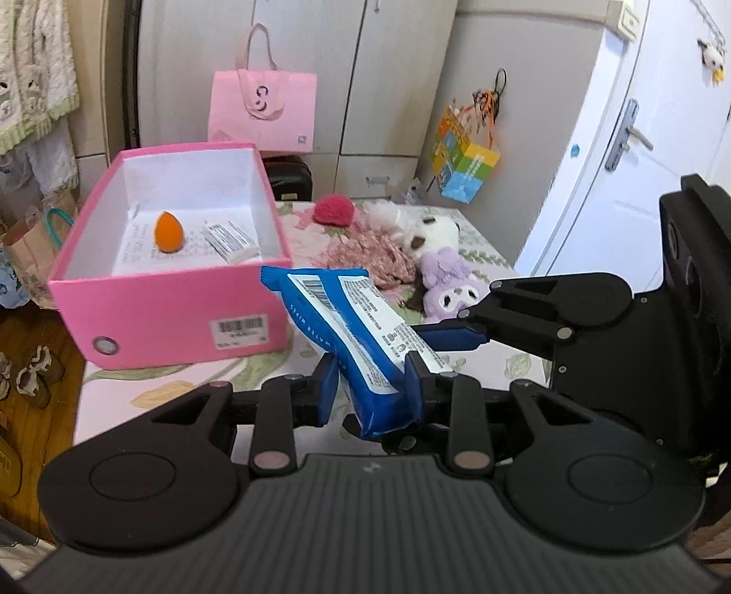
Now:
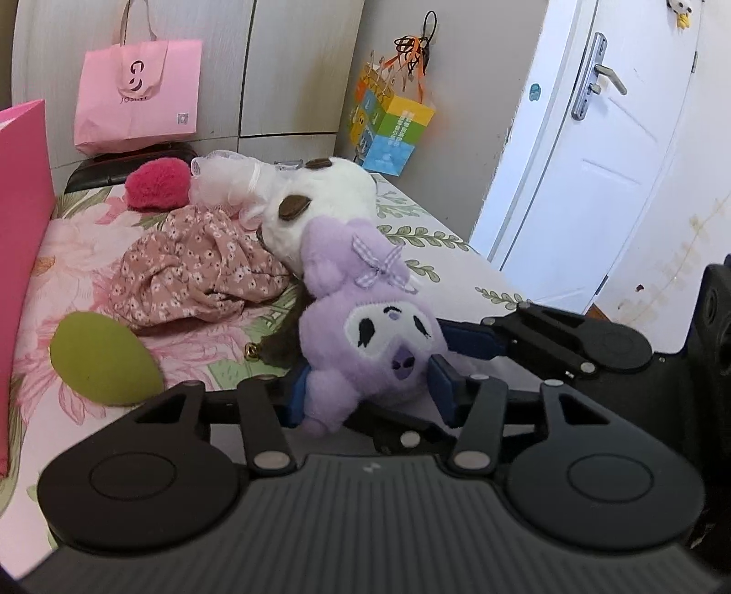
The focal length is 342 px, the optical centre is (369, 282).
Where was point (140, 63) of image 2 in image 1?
[264, 88]
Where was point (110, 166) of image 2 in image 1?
hidden
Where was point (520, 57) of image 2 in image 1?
[565, 123]
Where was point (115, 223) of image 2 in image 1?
[308, 229]
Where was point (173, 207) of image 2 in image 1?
[345, 225]
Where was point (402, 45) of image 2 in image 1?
[478, 97]
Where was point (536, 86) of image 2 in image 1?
[576, 146]
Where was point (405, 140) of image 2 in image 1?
[476, 177]
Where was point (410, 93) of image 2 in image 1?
[482, 138]
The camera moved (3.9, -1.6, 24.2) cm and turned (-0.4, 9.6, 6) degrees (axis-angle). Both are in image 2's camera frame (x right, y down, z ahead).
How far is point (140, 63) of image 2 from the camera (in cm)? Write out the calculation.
Same point in image 1: (264, 88)
Lens distortion: too large to triangulate
Depth: about 54.0 cm
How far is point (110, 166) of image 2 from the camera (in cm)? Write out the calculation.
Same point in image 1: hidden, so can't triangulate
Depth: about 58.9 cm
